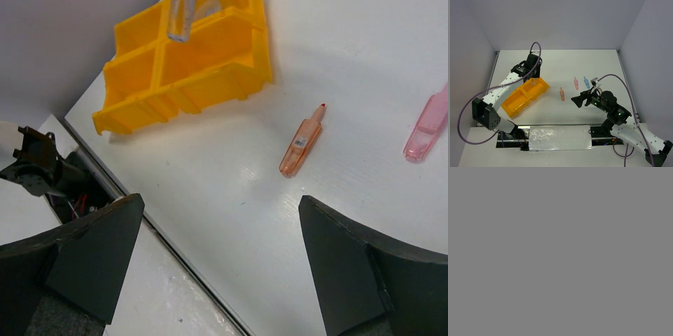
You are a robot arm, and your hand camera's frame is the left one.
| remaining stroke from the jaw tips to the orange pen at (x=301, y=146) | 0.170 m. |
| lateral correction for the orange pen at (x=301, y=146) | Right: 0.097 m. |
